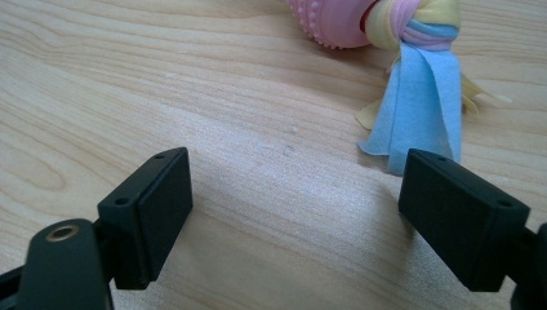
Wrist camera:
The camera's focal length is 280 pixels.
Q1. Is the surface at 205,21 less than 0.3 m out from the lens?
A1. yes

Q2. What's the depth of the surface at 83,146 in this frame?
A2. 11 cm, roughly.

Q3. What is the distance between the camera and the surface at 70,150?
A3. It's 11 cm away.

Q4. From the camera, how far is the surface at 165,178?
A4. It's 7 cm away.

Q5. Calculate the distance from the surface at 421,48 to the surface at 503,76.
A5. Approximately 7 cm.

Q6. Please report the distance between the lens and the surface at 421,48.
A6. The surface at 421,48 sits about 10 cm away.

